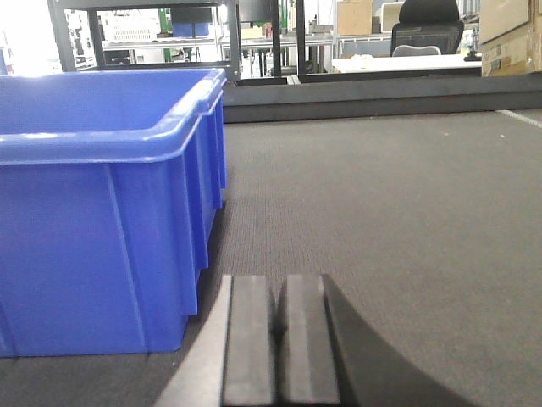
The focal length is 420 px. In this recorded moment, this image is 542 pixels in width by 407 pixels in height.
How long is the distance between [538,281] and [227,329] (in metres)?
0.376

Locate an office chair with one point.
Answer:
(428,25)

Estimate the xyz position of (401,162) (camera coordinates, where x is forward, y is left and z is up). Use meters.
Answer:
(0.689, -0.217, 0.048)

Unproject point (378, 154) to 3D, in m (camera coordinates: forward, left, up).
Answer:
(0.733, -0.191, 0.064)

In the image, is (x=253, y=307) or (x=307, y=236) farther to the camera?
(x=307, y=236)

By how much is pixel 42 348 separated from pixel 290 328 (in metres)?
0.292

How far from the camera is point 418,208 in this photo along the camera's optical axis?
1.719ft

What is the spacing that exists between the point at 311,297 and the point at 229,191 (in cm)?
51.6

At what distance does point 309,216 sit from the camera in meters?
0.518

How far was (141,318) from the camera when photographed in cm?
30.0

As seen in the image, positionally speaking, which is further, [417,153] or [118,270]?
[417,153]

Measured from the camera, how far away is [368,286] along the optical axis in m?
0.378

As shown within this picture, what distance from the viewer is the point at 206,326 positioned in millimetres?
94

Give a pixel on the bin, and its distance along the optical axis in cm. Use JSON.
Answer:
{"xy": [101, 203], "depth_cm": 25.8}

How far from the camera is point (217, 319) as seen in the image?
0.096 meters

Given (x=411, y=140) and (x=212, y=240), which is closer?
(x=212, y=240)

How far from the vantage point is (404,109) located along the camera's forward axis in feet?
3.300

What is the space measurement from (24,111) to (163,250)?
0.408m

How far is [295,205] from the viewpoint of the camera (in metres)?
0.550
